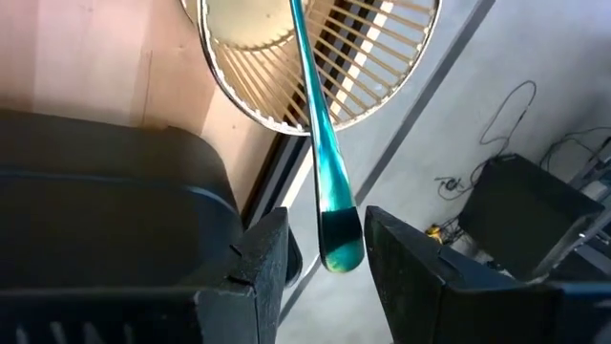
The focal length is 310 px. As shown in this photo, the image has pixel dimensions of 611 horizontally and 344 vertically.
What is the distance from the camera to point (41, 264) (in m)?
0.10

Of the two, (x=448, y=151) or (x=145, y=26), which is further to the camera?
(x=448, y=151)

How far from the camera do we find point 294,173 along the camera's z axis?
23.3 centimetres

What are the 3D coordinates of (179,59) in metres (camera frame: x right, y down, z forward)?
(-0.069, -0.063, 0.173)

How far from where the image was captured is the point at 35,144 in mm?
146

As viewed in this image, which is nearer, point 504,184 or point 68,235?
point 68,235

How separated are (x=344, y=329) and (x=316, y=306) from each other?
0.57 m

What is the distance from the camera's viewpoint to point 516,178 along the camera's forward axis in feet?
5.43

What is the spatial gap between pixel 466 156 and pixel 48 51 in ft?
6.00

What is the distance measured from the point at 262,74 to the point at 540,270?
2098 mm

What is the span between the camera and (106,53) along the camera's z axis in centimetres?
15.7

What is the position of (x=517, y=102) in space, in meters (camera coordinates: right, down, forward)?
(1.111, -0.354, 1.557)

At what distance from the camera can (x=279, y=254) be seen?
7.9 centimetres

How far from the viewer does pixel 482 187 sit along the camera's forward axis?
1.82 meters

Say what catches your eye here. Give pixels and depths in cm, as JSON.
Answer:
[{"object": "teal spoon", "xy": [328, 206], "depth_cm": 9.5}]

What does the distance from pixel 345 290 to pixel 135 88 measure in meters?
2.12

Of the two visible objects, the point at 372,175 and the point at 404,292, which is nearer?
the point at 404,292

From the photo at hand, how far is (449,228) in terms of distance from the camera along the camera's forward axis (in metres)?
2.11
